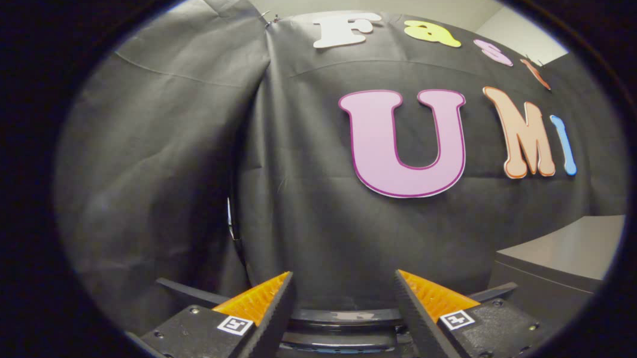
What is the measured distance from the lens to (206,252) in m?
0.30

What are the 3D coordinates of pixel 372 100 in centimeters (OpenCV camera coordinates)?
(12.0, -21.9, 42.4)

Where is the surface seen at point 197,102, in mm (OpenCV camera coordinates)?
(-248, -181, 311)

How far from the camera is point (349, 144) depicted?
16.64 inches

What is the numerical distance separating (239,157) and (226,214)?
14.9cm

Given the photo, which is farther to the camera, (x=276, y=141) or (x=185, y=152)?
(x=276, y=141)

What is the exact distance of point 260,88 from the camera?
0.47 m

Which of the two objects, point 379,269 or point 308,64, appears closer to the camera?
point 379,269

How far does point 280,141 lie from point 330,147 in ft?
0.38

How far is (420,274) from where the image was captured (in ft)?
1.11

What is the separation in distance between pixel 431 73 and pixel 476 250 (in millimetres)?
545

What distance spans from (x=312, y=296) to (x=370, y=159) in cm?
37.7

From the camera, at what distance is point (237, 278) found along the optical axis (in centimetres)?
34.9

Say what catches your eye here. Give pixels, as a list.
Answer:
- grey counter (563, 249)
- washing machine (341, 333)

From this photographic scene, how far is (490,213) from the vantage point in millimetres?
319

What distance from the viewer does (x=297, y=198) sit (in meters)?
0.41

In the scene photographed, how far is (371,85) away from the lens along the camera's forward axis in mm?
435
